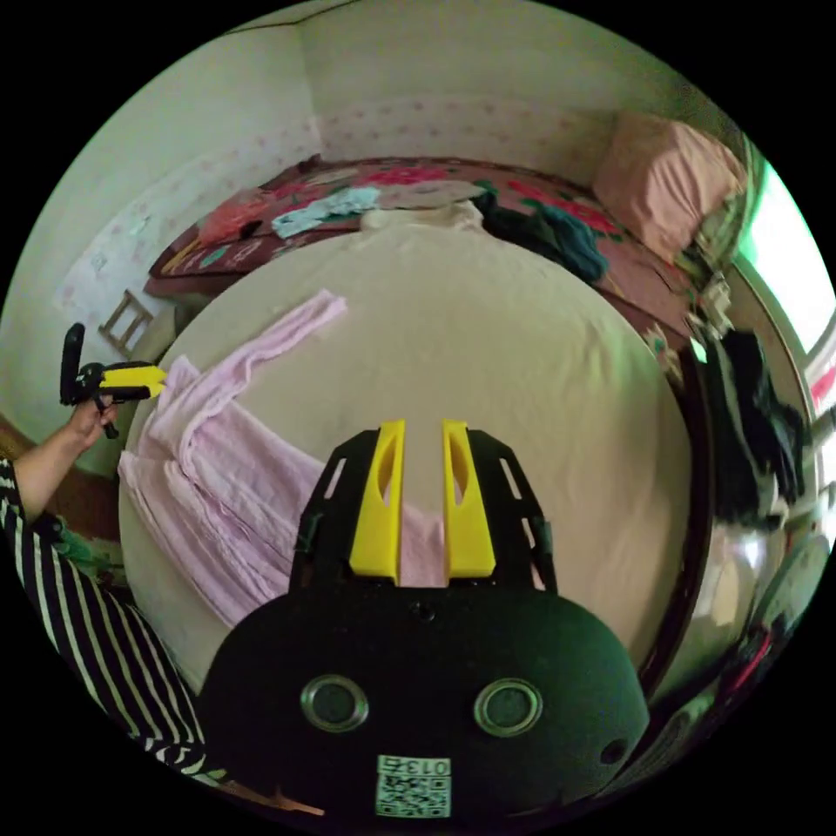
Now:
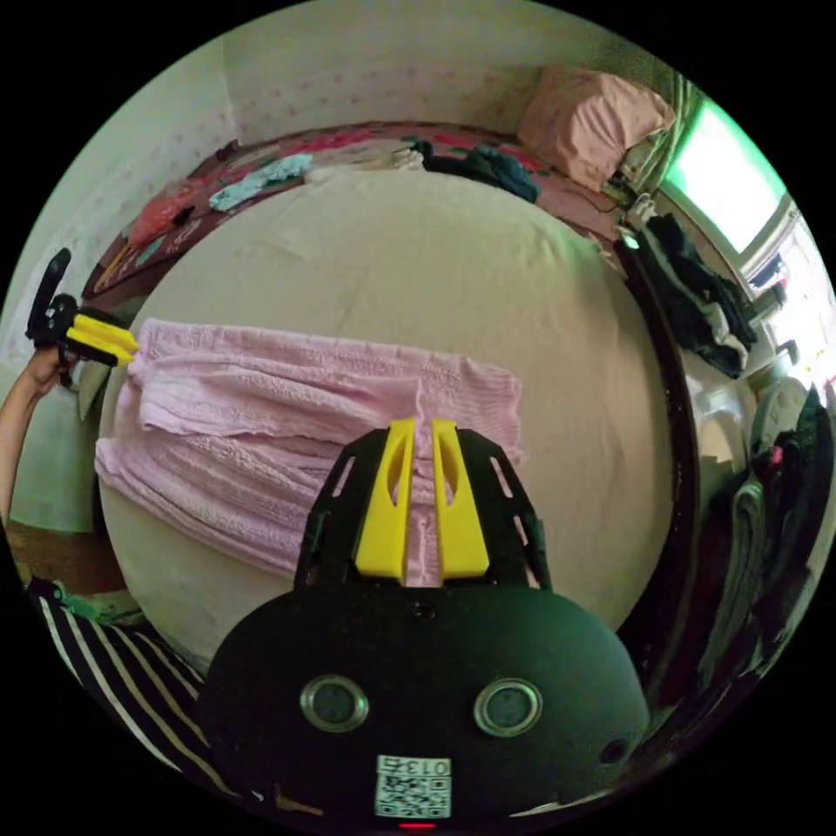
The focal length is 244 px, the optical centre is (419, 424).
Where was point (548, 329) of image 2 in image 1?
[558, 490]
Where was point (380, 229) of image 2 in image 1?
[405, 315]
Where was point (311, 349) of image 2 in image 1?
[294, 463]
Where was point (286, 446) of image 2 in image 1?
[256, 549]
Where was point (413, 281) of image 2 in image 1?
[416, 402]
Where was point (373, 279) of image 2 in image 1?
[375, 390]
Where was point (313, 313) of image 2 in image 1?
[307, 417]
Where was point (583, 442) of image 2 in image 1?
hidden
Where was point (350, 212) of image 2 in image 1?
[383, 282]
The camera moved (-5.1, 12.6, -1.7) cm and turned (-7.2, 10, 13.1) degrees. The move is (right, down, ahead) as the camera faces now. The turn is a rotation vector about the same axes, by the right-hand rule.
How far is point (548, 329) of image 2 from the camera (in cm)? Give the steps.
Match in image 1: (558, 490)
Lens distortion: too large to triangulate
Depth ≈ 26.8 cm
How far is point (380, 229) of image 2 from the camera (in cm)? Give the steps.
Match in image 1: (405, 315)
Lens distortion: too large to triangulate
Depth ≈ 30.8 cm
